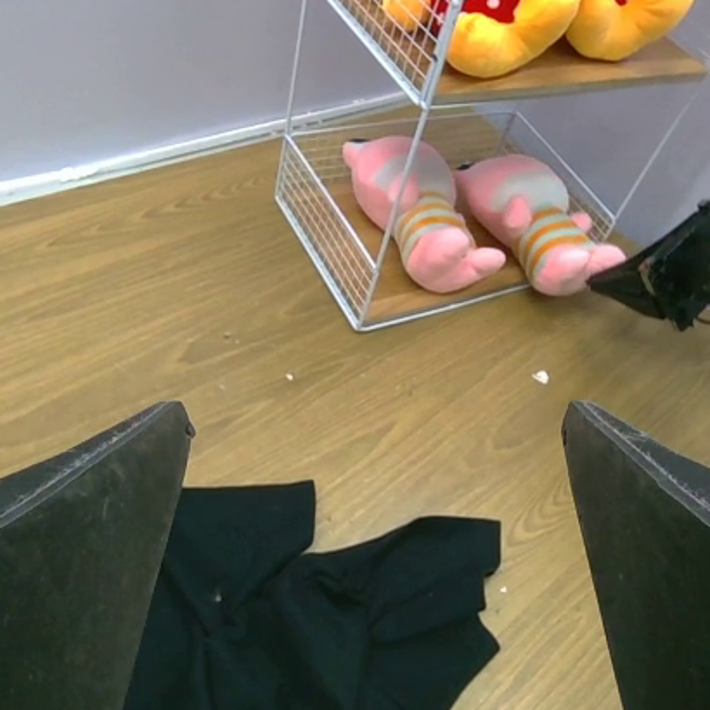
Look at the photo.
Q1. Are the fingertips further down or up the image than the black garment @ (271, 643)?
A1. Up.

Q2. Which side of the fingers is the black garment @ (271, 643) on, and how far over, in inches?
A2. 2.9 to the left

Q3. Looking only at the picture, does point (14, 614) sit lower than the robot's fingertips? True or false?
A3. True.

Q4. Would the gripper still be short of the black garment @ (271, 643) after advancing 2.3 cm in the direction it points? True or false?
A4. True.

